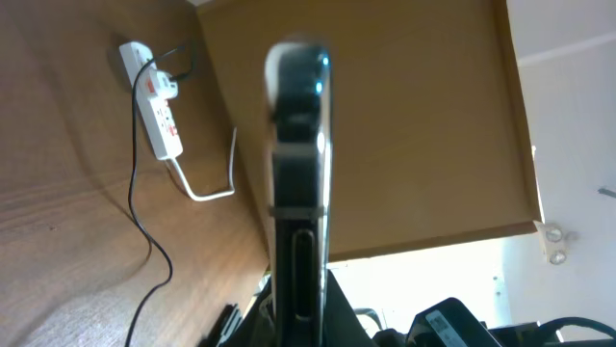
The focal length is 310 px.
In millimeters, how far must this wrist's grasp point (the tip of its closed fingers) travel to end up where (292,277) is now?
37

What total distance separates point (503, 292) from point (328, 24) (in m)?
3.06

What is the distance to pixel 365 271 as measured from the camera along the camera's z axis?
2991mm

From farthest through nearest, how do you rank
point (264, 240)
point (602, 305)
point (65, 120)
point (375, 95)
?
1. point (602, 305)
2. point (264, 240)
3. point (375, 95)
4. point (65, 120)

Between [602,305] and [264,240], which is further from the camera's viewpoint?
[602,305]

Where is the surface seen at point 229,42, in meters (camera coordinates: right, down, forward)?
(-0.234, -0.387, 0.918)

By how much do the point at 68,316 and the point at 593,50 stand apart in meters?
3.25

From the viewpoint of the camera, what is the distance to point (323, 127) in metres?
0.05

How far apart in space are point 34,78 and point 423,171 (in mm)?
835

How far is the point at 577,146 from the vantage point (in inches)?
97.34

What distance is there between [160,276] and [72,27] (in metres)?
0.39

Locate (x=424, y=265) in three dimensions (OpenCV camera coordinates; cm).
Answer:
(109.0, 85.7, 292.5)

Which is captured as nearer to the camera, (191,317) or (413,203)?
(191,317)

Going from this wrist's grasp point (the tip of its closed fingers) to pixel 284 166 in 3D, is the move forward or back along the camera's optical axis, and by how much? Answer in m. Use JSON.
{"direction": "back", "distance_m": 0.041}

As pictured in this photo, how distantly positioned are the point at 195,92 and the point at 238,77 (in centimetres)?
19.2

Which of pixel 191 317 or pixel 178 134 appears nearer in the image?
pixel 191 317

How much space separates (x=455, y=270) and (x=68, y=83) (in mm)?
3173

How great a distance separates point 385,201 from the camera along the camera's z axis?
90.8 centimetres

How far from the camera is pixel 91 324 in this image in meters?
0.36

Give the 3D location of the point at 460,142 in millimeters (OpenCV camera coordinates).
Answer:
(417, -88, 856)

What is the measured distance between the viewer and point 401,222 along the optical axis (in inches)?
35.81

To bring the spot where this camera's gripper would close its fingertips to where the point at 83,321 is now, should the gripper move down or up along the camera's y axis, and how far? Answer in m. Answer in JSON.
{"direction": "down", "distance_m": 0.136}

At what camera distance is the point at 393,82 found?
858 millimetres

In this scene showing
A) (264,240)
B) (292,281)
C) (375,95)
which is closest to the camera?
(292,281)

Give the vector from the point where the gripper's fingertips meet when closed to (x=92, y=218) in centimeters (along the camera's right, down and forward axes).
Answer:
(-27.9, 2.3, 30.6)

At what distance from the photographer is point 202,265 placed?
61.8cm

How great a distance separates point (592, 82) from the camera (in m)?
2.35
